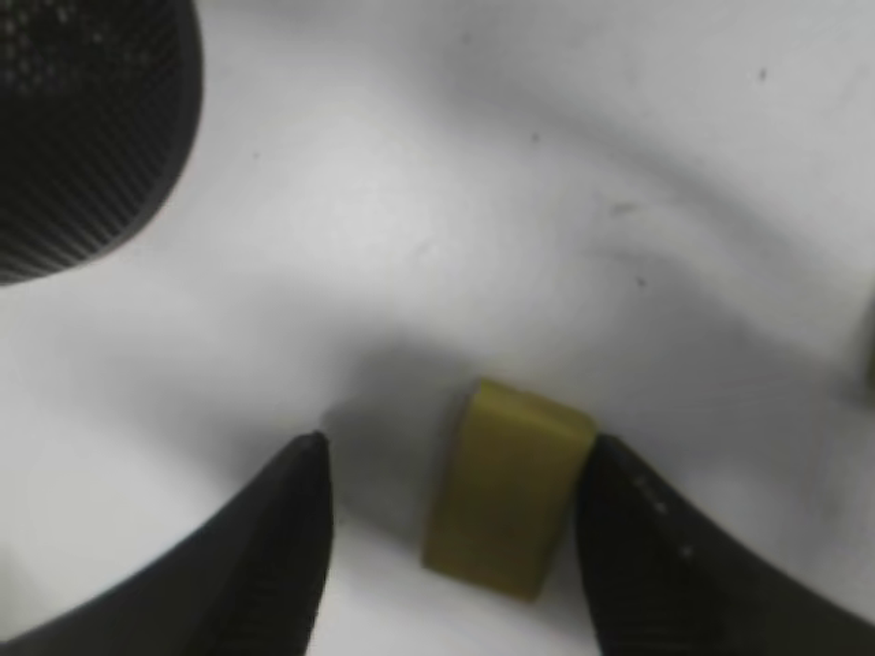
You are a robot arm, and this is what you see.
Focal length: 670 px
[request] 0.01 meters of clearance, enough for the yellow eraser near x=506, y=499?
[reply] no
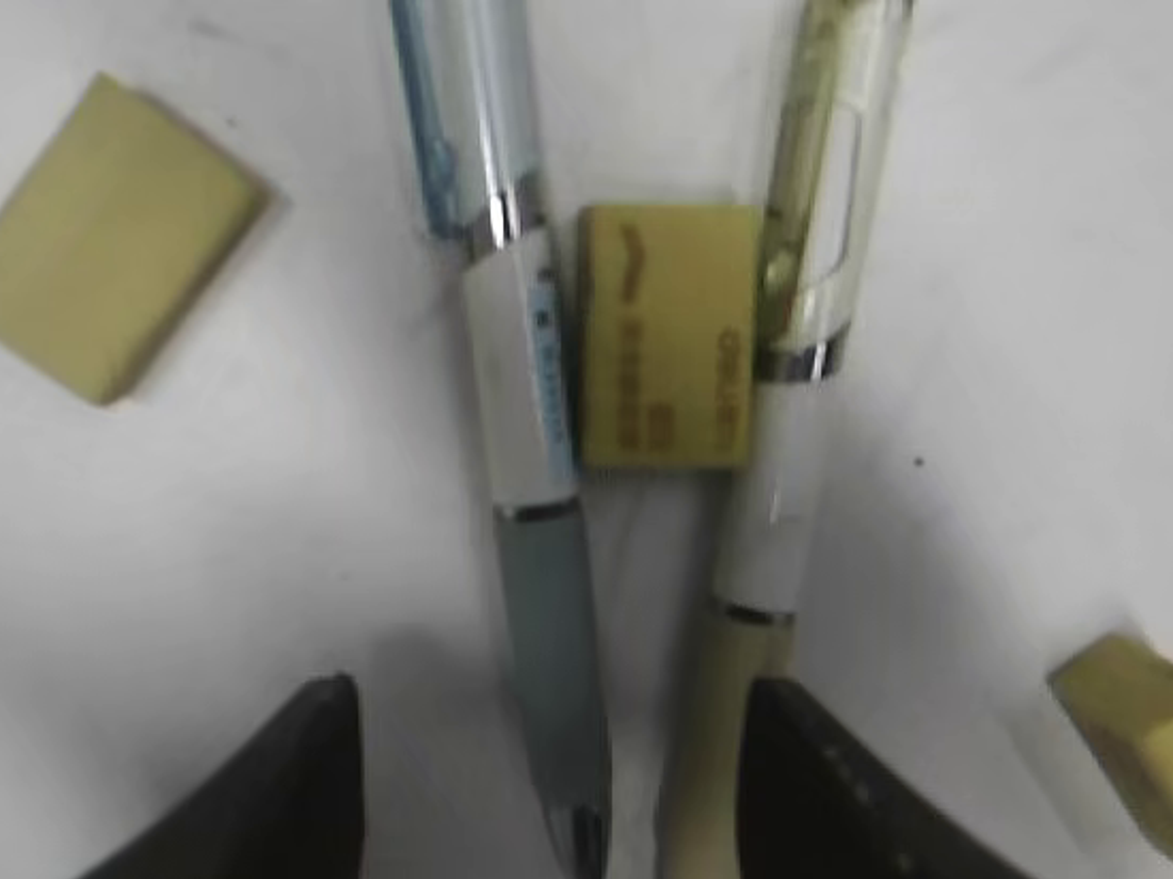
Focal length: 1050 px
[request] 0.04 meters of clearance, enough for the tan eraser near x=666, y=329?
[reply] yes
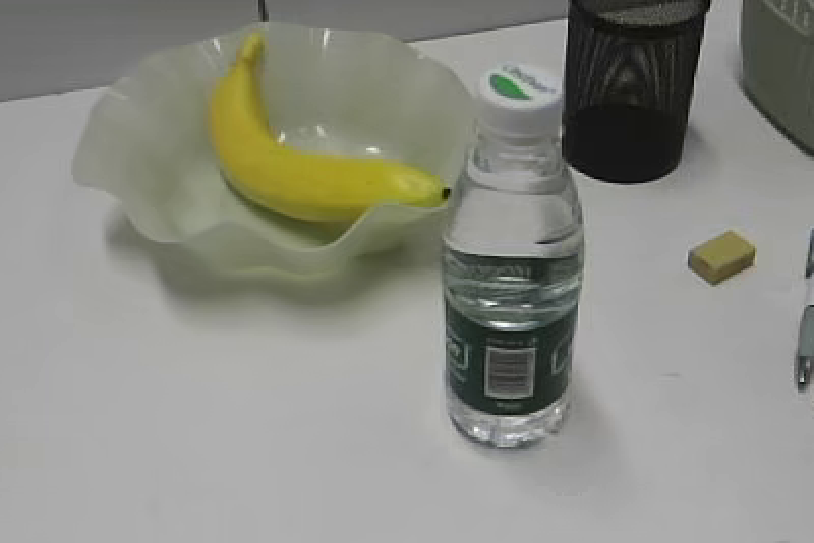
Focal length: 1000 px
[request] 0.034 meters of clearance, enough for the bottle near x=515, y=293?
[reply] no
